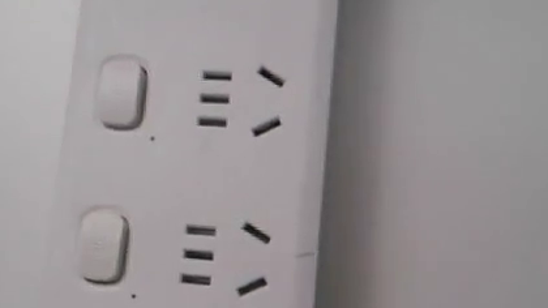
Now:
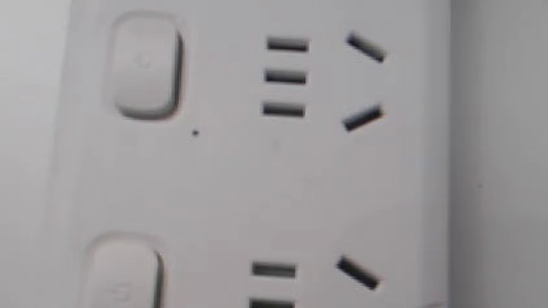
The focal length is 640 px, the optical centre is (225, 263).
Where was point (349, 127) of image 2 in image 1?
[256, 133]
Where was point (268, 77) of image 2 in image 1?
[202, 99]
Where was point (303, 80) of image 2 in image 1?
[227, 100]
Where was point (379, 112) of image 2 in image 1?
[278, 122]
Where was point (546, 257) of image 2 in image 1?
[439, 209]
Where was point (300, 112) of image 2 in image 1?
[224, 123]
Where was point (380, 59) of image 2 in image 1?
[280, 84]
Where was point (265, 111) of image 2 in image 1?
[200, 123]
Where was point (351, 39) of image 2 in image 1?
[261, 71]
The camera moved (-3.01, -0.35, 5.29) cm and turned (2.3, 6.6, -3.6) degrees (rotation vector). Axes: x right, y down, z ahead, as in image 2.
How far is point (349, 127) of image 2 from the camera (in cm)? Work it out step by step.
Match in image 1: (256, 133)
Lens distortion: small
Corrected for the turn = (256, 133) rotated by (-2.3, -6.6, 3.6) degrees = (190, 159)
Shift in x = 190 - 349 = -159 px
Pixels from centre = 190 - 225 = -35 px
Depth = (focal length * move right - pixels from centre * move ahead) / shift = (640 * (-3.01) - (-35) * 5.29) / (-159) = (-1926.4 - (-185.15)) / (-159) = -1741.25 / (-159) = 11.0 cm
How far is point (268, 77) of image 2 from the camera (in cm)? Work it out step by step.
Match in image 1: (202, 99)
Lens distortion: small
Corrected for the turn = (202, 99) rotated by (-2.3, -6.6, 3.6) degrees = (138, 121)
Shift in x = 138 - 268 = -130 px
Pixels from centre = 138 - 225 = -87 px
Depth = (focal length * move right - pixels from centre * move ahead) / shift = (640 * (-3.01) - (-87) * 5.29) / (-130) = (-1926.4 - (-460.23)) / (-130) = -1466.17 / (-130) = 11.3 cm
